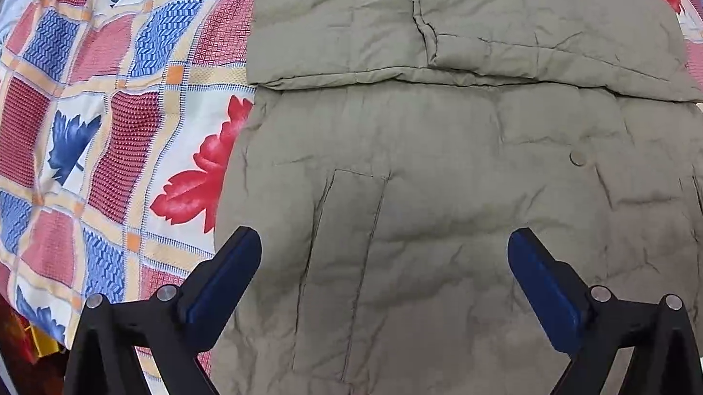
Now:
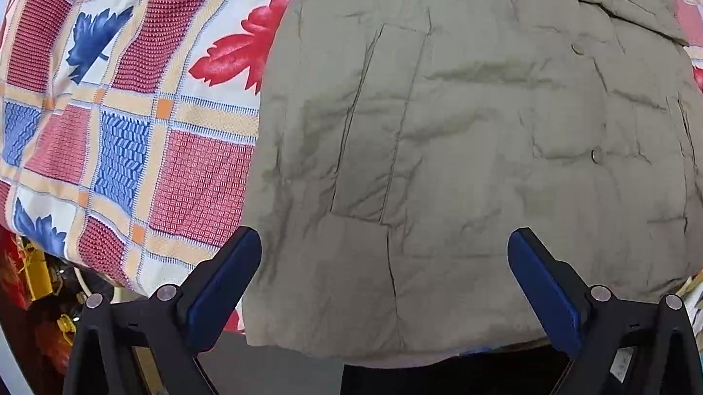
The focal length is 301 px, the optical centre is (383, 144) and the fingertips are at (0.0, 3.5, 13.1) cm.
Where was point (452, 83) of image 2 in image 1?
[417, 242]
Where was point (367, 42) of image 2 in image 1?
[316, 198]
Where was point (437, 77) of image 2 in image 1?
[398, 238]
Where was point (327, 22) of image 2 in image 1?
[272, 170]
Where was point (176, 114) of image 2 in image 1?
[145, 250]
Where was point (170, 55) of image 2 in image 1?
[133, 184]
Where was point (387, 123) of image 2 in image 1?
[342, 292]
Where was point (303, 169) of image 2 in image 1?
[263, 329]
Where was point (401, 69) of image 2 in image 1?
[355, 231]
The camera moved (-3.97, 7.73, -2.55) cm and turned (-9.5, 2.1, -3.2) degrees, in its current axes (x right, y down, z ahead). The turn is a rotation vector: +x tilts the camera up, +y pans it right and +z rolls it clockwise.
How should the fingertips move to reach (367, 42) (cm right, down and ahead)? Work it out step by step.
In image 1: (316, 198)
Lens distortion: small
Without the rotation = (316, 198) rotated by (9.5, -2.1, 3.2) degrees = (304, 144)
Shift in y = 144 - 42 = 102 px
Pixels from centre = 144 - 144 = 0 px
Depth = (focal length · move down - pixels from centre · move ahead) / shift = (301 · 7.73 - 0 · (-2.55)) / 102 = (2326.73 - 0) / 102 = 2326.73 / 102 = 22.8 cm
Right of the camera ≈ -1.3 cm
Down from the camera ≈ -8.0 cm
Offset = (right, down, depth) - fingertips = (-1.3, -8.0, 22.8) - (0.0, 3.5, 13.1) = (-1.3, -11.5, 9.7) cm
Between the fingers? no
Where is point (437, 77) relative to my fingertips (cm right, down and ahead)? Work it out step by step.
In image 1: (398, 238)
Lens distortion: small
Without the rotation = (398, 238) rotated by (9.5, -2.1, 3.2) degrees = (383, 186)
Shift in y = 186 - 77 = 109 px
Pixels from centre = 186 - 144 = 42 px
Depth = (focal length · move down - pixels from centre · move ahead) / shift = (301 · 7.73 - 42 · (-2.55)) / 109 = (2326.73 - (-107.1)) / 109 = 2433.83 / 109 = 22.3 cm
Right of the camera = (x - centre x) · depth / focal length = (437 - 383) · 22.3 / 301 = 4.0 cm
Down from the camera = (y - centre y) · depth / focal length = (77 - 144) · 22.3 / 301 = -5.0 cm
Offset = (right, down, depth) - fingertips = (4.0, -5.0, 22.3) - (0.0, 3.5, 13.1) = (4.0, -8.5, 9.2) cm
Between the fingers? no
